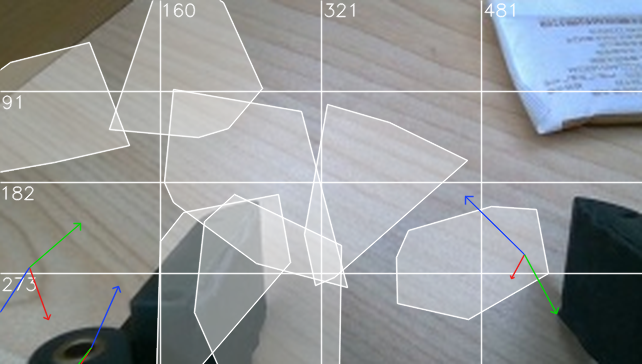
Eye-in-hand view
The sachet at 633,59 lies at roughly 0.125 metres from the camera.
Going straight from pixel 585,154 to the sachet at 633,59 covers 0.029 metres.
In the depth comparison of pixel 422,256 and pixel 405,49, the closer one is pixel 422,256.
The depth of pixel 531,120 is 0.126 metres.
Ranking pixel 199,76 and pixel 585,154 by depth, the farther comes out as pixel 199,76.
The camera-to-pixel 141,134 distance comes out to 0.134 metres.
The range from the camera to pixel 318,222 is 0.117 metres.
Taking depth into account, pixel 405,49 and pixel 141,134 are 0.072 metres apart.
